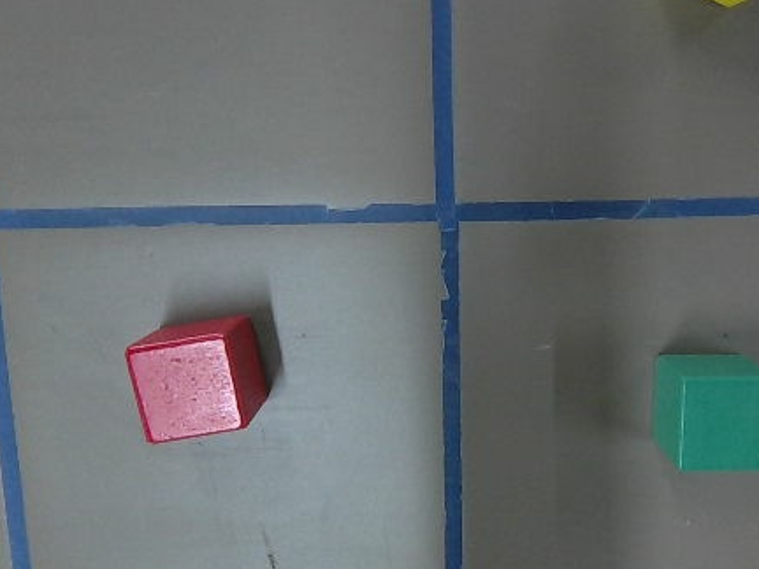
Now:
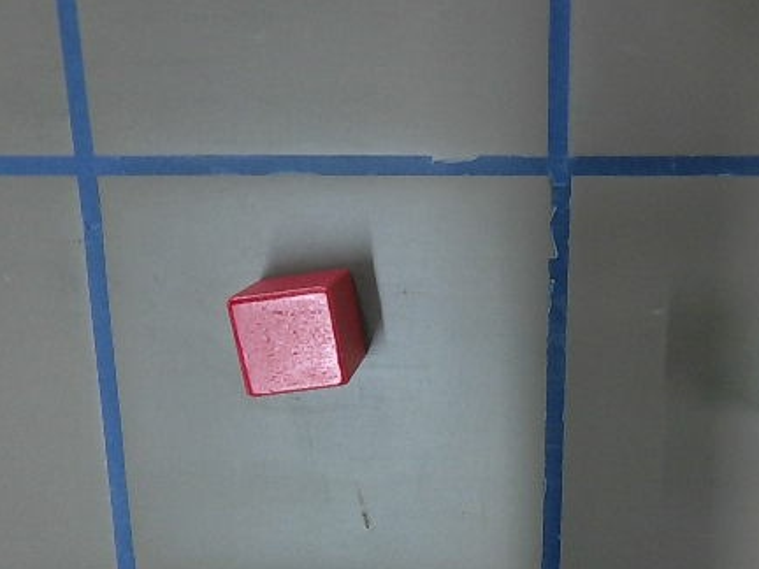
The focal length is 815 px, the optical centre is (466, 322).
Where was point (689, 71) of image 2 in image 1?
[563, 124]
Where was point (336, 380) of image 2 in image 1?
[235, 424]
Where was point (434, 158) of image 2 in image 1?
[329, 207]
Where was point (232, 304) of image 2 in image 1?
[130, 353]
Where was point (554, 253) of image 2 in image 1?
[445, 295]
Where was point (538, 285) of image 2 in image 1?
[431, 325]
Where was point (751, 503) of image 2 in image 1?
[639, 524]
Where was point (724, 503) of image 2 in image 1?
[615, 525]
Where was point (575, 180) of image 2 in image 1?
[462, 225]
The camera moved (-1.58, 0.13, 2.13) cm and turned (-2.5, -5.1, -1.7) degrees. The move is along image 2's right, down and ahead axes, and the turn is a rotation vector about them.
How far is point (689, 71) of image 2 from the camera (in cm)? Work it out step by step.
Match in image 1: (563, 124)
Lens distortion: small
Corrected for the turn = (563, 124) rotated by (2.5, 5.1, 1.7) degrees = (646, 87)
Parallax in x = 646 - 689 = -43 px
Pixels from centre = 646 - 466 = 180 px
Depth = (focal length * move right - pixels from centre * move ahead) / parallax = (815 * (-1.58) - 180 * 2.13) / (-43) = (-1287.7 - 383.4) / (-43) = -1671.1 / (-43) = 38.9 cm
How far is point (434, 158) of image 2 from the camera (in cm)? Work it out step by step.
Match in image 1: (329, 207)
Lens distortion: small
Corrected for the turn = (329, 207) rotated by (2.5, 5.1, 1.7) degrees = (406, 169)
Parallax in x = 406 - 434 = -28 px
Pixels from centre = 406 - 466 = -60 px
Depth = (focal length * move right - pixels from centre * move ahead) / parallax = (815 * (-1.58) - (-60) * 2.13) / (-28) = (-1287.7 - (-127.8)) / (-28) = -1159.9 / (-28) = 41.4 cm
